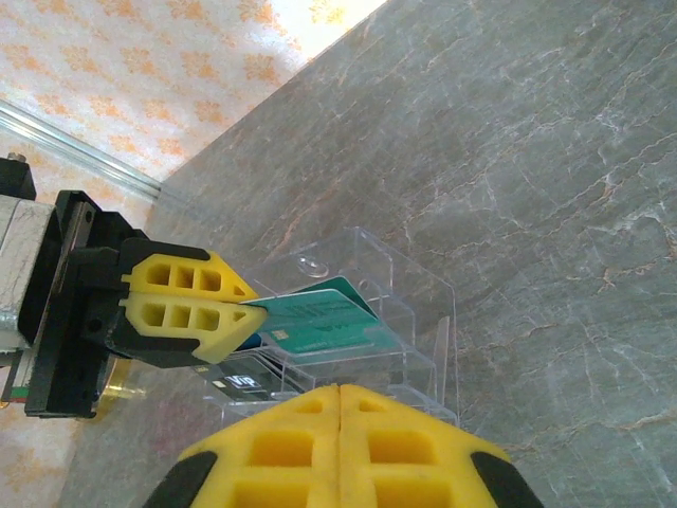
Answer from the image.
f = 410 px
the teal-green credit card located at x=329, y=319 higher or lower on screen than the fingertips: higher
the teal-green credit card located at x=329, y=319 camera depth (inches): 9
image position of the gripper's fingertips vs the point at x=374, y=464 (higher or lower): higher
